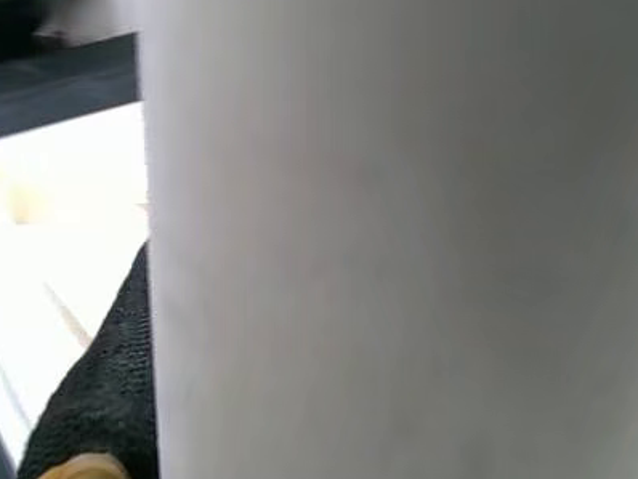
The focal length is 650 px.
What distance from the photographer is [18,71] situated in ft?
2.51

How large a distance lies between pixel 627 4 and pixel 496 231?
0.02 m

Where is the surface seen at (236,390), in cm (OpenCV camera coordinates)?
(-0.8, 1.4, 5.9)

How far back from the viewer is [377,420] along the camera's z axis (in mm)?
57

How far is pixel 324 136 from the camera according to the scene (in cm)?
4.8

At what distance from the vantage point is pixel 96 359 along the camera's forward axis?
2.85 inches

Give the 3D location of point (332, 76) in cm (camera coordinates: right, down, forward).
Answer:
(0.1, -1.2, 4.7)

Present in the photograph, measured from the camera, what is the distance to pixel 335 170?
4.9 centimetres

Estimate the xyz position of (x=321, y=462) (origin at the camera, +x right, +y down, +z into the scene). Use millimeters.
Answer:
(0, 20, 60)

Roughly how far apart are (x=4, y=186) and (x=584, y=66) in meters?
0.46

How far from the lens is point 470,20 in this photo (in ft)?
0.15

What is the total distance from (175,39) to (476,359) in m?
0.04

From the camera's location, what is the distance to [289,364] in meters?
0.06

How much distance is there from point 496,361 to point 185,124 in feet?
0.10

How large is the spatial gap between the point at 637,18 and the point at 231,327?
39 mm

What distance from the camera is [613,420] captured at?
0.06m

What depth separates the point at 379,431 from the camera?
58 millimetres
